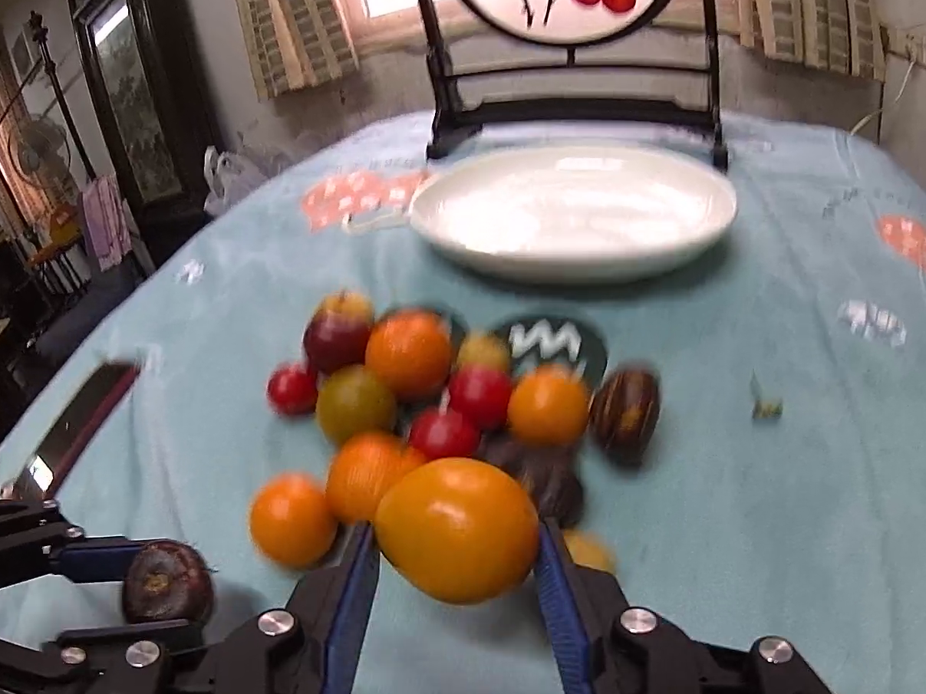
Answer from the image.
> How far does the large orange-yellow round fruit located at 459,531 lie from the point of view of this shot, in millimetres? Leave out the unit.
101
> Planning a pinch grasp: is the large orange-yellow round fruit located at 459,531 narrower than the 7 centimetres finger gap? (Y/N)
Y.
